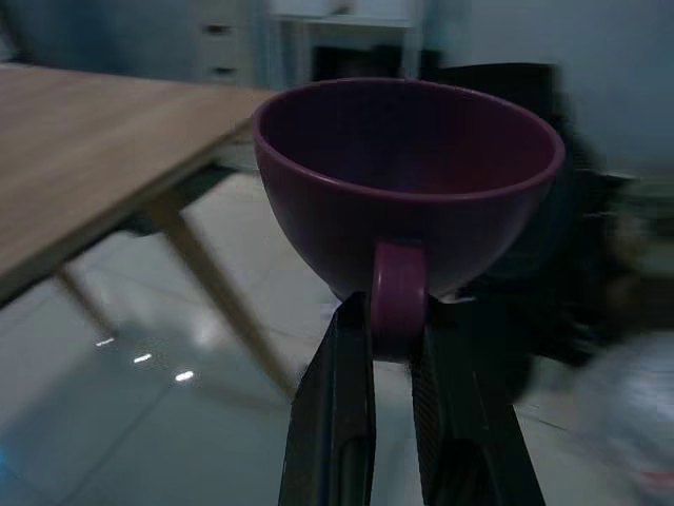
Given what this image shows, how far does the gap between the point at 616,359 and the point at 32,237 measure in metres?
0.894

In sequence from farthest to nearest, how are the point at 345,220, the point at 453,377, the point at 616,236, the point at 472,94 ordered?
the point at 616,236 → the point at 472,94 → the point at 345,220 → the point at 453,377

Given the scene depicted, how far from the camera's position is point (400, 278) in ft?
0.291

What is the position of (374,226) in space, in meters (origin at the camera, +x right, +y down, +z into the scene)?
(0.009, -0.005, 0.099)

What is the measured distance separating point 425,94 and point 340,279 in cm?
8.6

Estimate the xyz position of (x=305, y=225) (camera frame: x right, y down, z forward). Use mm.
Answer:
(-8, -6, 114)

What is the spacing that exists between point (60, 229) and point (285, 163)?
0.278m

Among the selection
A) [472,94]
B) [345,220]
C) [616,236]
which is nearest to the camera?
[345,220]

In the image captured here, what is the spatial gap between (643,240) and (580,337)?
28.4 centimetres

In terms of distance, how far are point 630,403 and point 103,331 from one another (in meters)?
1.134

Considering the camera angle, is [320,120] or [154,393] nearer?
[320,120]

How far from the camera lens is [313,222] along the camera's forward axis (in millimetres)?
111

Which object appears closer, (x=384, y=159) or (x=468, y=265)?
(x=468, y=265)

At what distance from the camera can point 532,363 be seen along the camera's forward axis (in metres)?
0.962

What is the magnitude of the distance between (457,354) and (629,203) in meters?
0.905

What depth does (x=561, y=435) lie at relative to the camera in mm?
828

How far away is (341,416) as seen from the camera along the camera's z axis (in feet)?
0.217

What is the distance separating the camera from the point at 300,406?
0.259ft

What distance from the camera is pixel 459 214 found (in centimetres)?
9.6

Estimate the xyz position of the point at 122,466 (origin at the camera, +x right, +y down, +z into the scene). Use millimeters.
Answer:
(-418, 427, 831)

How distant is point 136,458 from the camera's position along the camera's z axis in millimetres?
841

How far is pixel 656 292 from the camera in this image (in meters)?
0.822

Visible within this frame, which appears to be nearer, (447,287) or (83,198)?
(447,287)
